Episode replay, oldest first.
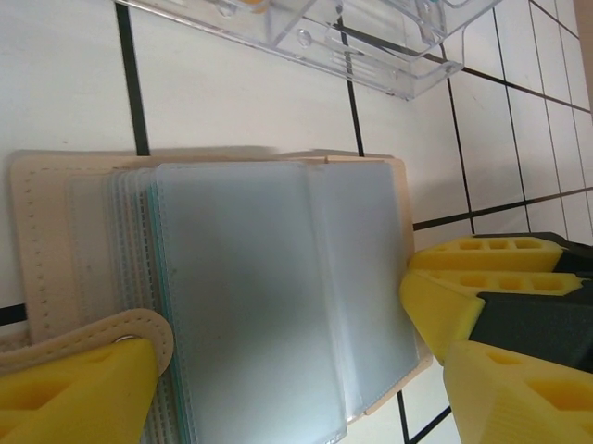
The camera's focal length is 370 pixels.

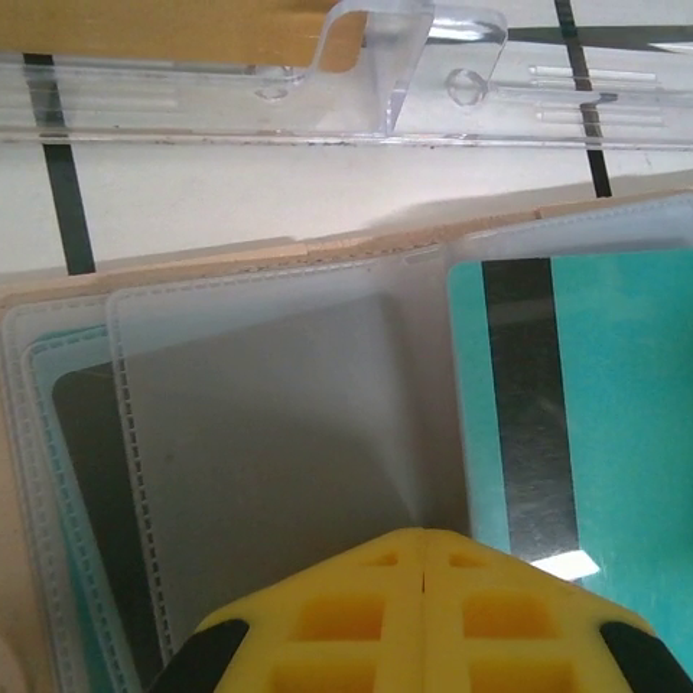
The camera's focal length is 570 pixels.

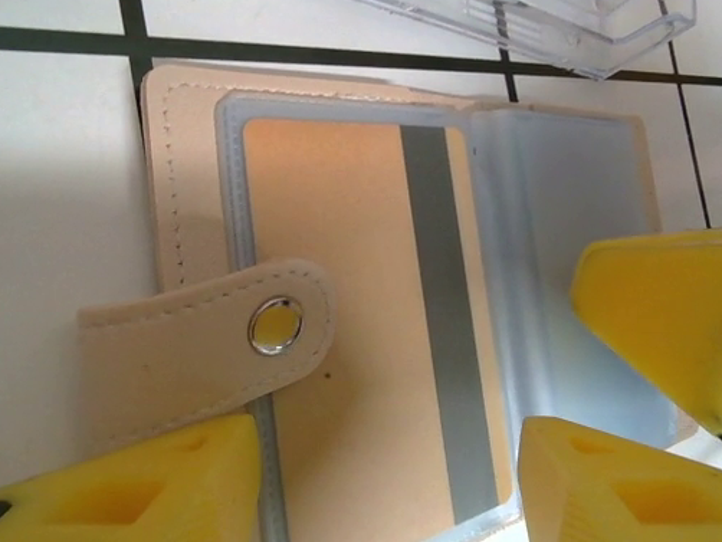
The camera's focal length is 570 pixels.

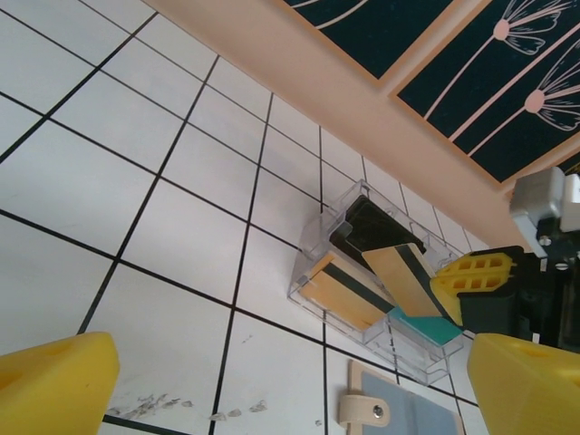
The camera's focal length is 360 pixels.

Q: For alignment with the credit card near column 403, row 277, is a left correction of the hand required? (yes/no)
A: no
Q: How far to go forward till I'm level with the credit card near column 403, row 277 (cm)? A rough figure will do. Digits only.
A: 19
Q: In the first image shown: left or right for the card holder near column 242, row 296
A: left
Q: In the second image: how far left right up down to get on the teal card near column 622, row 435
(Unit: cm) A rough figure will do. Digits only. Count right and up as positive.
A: (3, 2)
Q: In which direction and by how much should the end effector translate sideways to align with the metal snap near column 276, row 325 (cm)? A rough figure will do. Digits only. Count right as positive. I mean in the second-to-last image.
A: -2
